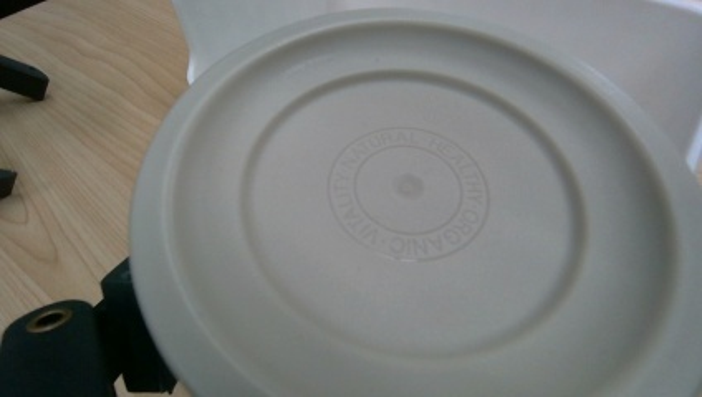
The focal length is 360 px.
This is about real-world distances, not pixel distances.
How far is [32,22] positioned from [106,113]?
0.182m

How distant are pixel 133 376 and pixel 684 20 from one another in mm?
236

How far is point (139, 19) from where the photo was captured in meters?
0.341

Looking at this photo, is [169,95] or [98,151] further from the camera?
[169,95]

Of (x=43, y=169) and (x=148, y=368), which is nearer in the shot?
(x=148, y=368)

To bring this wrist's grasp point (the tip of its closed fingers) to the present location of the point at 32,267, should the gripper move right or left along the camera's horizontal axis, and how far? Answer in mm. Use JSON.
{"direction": "left", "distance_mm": 183}

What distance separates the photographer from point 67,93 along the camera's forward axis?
0.921 feet

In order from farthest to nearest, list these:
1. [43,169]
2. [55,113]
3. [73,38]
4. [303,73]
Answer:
1. [73,38]
2. [55,113]
3. [43,169]
4. [303,73]

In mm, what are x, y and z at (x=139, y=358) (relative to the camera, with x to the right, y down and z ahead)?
(-37, 28, 62)

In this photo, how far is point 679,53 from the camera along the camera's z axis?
6.46 inches

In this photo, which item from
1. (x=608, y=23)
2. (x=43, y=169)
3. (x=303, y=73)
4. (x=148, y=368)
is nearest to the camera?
(x=148, y=368)

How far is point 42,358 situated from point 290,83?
0.074 m

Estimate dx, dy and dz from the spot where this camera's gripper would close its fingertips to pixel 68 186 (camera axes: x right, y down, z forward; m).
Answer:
(-0.188, -0.014, 0.115)

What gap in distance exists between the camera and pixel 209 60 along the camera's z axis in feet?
0.700

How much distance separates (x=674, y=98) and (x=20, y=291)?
34.2 cm

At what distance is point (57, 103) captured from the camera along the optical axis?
274 mm

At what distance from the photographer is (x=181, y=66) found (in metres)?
0.295

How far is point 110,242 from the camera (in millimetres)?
203

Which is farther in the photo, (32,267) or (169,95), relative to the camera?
(169,95)

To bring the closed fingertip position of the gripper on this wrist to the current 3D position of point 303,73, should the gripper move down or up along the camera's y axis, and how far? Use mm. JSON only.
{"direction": "up", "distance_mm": 40}

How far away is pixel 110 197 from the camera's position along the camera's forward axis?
0.726 feet

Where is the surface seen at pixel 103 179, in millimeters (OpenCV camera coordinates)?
(-158, -12, 229)

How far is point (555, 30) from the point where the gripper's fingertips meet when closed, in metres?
0.160

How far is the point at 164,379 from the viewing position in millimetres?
62

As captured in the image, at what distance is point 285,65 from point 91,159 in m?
0.213

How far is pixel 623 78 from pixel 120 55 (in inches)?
14.43

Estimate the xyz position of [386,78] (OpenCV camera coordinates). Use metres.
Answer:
(0.010, -0.034, 0.103)
